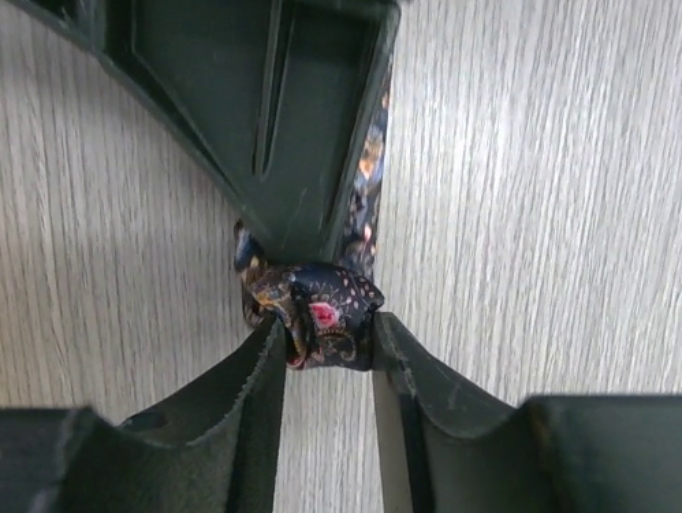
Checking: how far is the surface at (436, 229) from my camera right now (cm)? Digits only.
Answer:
18.1
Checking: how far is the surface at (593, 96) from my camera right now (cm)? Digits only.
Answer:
17.5
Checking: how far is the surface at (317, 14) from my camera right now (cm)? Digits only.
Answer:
11.0
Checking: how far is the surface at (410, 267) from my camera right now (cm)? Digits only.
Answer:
18.3
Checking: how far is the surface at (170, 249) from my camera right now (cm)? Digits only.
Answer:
17.3
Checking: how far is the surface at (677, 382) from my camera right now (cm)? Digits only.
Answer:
20.6
